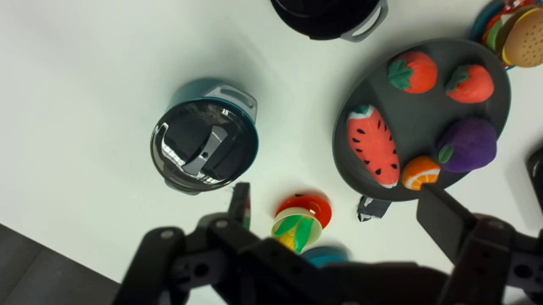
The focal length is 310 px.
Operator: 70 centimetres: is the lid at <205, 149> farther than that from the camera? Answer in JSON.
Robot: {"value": false}
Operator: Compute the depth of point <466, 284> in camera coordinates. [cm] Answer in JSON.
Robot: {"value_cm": 7.7}
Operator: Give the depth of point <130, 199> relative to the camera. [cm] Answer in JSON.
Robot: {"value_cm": 48.5}
